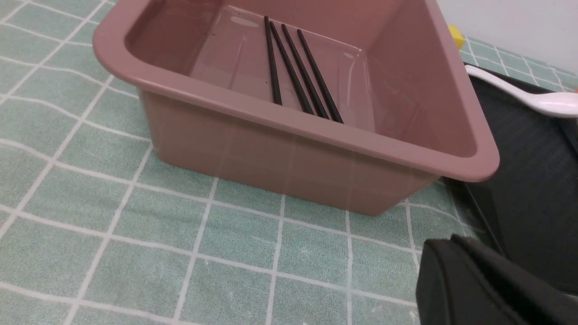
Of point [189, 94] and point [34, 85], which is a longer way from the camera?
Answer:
Between point [189, 94] and point [34, 85], the more distant from the lens is point [34, 85].
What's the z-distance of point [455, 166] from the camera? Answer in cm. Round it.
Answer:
Point [455, 166] is at a depth of 21 cm.
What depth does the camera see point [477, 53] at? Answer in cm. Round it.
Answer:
The range from the camera to point [477, 53] is 55 cm.
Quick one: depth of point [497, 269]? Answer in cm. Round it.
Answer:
In camera coordinates, point [497, 269] has a depth of 10 cm.
